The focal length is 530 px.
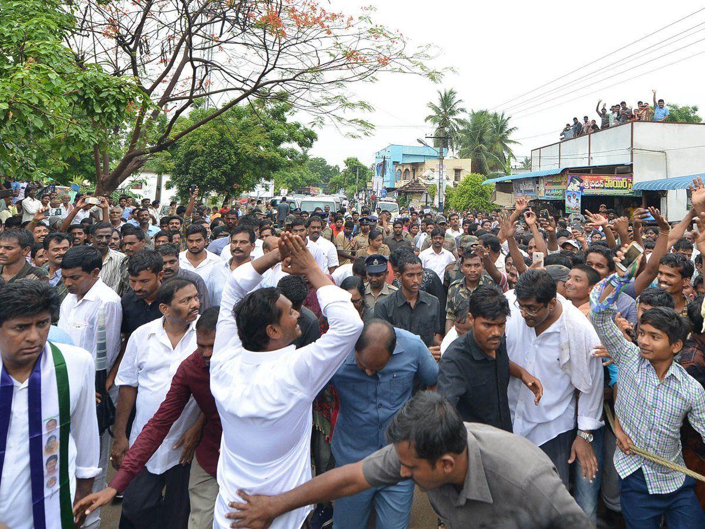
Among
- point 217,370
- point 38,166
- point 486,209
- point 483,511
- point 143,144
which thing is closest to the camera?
point 483,511

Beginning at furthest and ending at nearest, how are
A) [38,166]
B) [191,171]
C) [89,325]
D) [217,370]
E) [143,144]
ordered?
[191,171], [143,144], [38,166], [89,325], [217,370]

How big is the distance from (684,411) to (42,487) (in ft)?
10.3

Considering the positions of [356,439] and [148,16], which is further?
[148,16]

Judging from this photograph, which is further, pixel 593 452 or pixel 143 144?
pixel 143 144

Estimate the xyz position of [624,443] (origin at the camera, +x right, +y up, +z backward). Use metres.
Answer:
(1.56, -1.03, -3.05)

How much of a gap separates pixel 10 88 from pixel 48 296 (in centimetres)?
461

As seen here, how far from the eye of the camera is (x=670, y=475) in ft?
9.45

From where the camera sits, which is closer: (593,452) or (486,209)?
(593,452)

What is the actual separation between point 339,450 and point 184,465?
0.93 metres

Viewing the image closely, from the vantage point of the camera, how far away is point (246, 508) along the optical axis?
221cm

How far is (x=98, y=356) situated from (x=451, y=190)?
3111cm

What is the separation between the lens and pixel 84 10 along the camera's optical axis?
10523 mm

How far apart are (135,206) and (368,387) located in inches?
480

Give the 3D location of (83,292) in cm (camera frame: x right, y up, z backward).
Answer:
(-203, -21, -400)

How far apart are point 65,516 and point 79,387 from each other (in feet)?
1.86

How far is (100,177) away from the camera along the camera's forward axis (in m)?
10.8

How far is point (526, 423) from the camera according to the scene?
333cm

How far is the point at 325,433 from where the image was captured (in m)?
3.57

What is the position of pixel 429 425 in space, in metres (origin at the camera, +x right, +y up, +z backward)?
(0.25, -0.53, -1.75)

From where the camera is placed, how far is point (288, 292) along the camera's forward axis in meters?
3.48

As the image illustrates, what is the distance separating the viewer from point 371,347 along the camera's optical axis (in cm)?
285

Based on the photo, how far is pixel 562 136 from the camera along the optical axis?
27.7m
